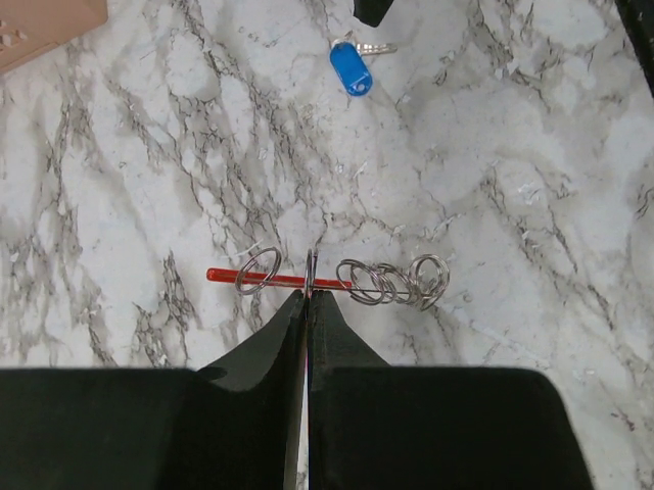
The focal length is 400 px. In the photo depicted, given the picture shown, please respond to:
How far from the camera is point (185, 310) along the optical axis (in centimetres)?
33.6

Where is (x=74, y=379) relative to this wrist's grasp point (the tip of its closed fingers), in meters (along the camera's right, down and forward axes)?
(-0.014, -0.008, -0.116)

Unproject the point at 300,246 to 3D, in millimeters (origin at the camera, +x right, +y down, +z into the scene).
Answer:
(-23, -3, 314)

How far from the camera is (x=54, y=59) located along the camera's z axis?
0.416 meters

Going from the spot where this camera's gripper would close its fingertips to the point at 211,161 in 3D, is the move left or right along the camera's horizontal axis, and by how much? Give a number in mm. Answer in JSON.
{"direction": "left", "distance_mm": 97}

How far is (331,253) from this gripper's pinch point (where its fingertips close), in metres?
0.158

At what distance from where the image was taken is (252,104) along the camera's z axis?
0.342 m

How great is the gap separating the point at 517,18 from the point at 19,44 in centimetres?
47.0

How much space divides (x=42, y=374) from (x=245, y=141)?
32.6 cm

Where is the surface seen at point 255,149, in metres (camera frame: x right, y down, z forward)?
(-0.063, -0.085, 0.336)

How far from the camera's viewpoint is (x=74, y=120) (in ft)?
1.306

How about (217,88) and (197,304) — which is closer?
(197,304)

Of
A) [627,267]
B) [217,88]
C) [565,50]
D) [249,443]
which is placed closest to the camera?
[249,443]

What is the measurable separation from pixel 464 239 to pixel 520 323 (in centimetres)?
6.7

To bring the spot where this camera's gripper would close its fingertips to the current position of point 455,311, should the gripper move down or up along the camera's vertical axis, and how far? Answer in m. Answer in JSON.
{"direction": "down", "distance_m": 0.024}

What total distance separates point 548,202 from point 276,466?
0.265 meters

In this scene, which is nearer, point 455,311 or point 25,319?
point 455,311

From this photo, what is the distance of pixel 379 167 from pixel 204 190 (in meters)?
0.151

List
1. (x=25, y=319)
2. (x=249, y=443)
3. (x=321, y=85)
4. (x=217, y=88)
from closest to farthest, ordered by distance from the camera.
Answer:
(x=249, y=443) < (x=321, y=85) < (x=217, y=88) < (x=25, y=319)

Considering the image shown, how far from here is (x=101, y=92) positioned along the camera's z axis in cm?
39.2

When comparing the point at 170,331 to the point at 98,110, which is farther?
the point at 98,110

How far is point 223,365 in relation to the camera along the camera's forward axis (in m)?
0.079

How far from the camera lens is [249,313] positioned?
0.319 meters

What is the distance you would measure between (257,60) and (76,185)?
0.702 ft

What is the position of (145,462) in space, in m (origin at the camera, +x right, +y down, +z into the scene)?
(-0.013, 0.015, 0.029)

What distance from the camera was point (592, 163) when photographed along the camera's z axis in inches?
10.40

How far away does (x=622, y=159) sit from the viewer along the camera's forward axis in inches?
10.22
